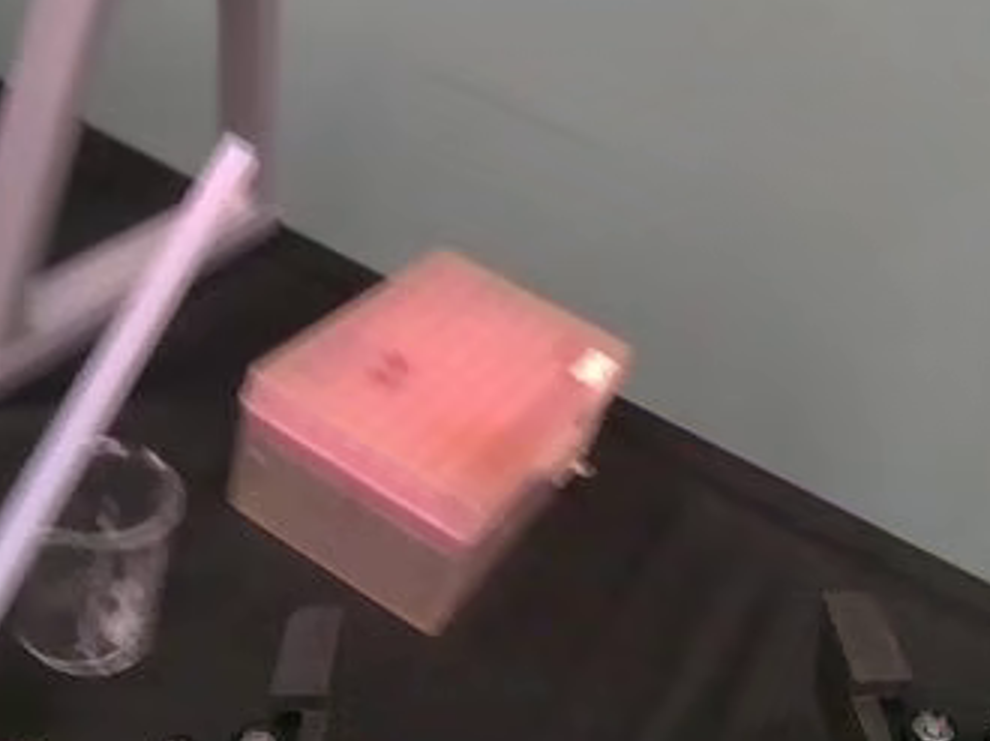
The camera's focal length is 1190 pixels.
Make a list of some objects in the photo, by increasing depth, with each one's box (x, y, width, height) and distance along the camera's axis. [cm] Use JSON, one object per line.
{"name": "small glass beaker", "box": [12, 438, 174, 240], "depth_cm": 29.7}
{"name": "pink pipette tip box", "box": [231, 252, 399, 381], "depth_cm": 34.2}

